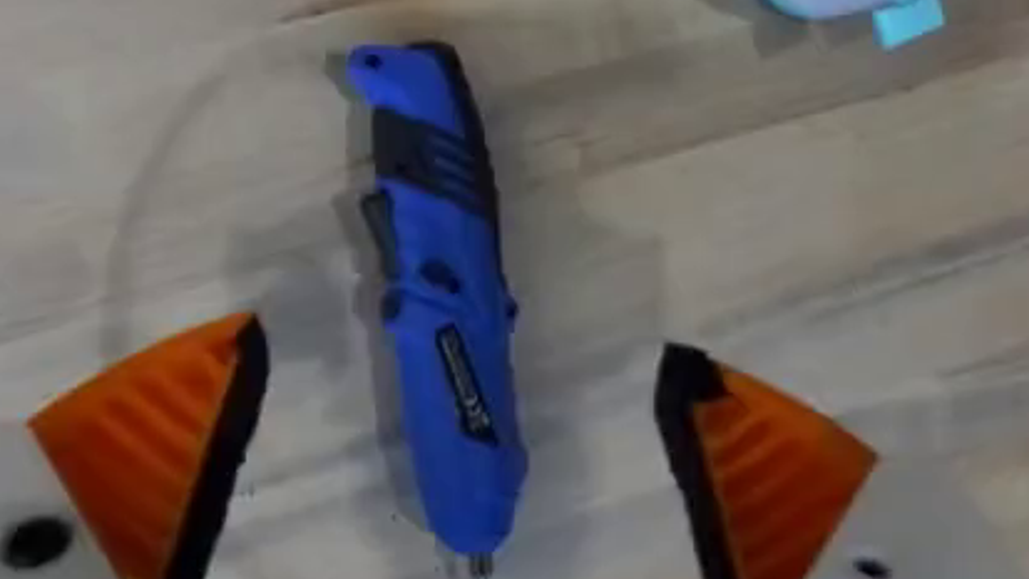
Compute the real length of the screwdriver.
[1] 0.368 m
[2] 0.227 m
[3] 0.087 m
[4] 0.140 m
[2] 0.227 m

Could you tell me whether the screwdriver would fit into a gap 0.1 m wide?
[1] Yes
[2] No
[1] Yes

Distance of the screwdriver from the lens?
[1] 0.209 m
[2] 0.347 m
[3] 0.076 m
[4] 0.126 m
[2] 0.347 m

